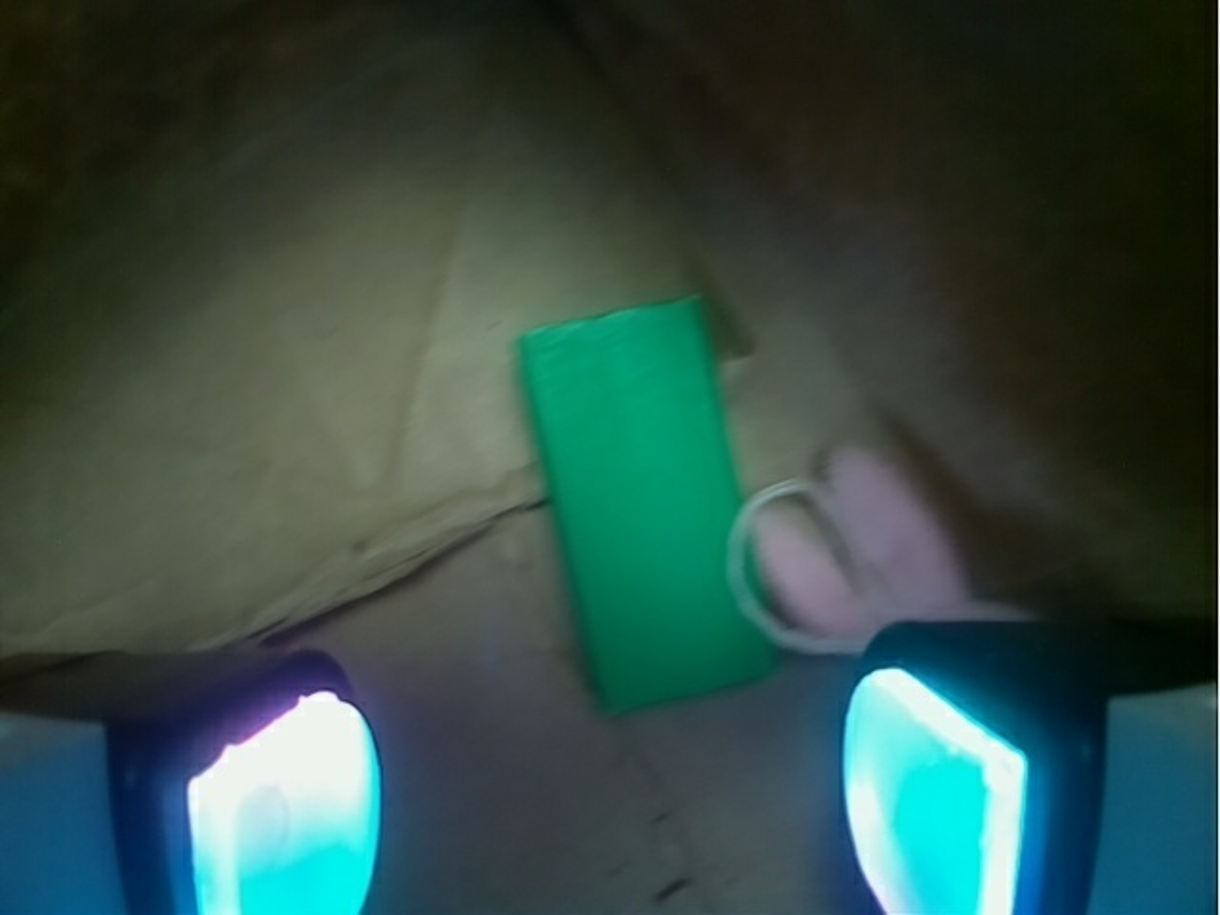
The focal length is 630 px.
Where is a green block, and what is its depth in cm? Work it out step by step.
Pixel: (620, 386)
Edges: (607, 314), (687, 697)
Size in pixels = √((687 − 607)² + (697 − 314)²) = 391 px
Real size ≈ 6.9 cm
Depth = focal length × real size ÷ size in pixels = 630 × 6.9 ÷ 391 = 11.1 cm
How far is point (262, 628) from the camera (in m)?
0.109
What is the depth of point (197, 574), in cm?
10.8
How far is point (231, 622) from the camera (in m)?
0.108
